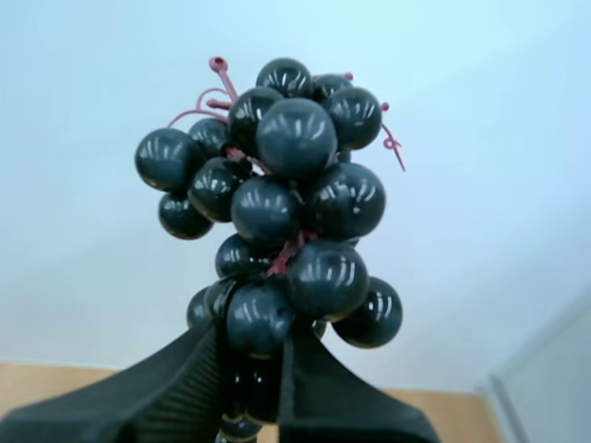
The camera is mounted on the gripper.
Estimate the distance from the camera to the spot at 452,224. Answer in a sentence.
Answer: It's about 305 millimeters away.
How far off is the spot at 344,14 from whoever took this picture? Answer in a sentence.
Answer: The spot at 344,14 sits about 194 millimeters away.
I want to know how far the spot at 80,231 is from the camera. Tell me briefly.
Answer: About 314 millimeters from the camera.
Seen from the camera, which is farther off, the spot at 428,162 or the spot at 529,18? Answer in a sentence.
Answer: The spot at 428,162 lies farther out.
Where along the depth axis is the spot at 91,83, counting from the camera? Answer in a sentence.
Answer: I'd say 222 millimeters.
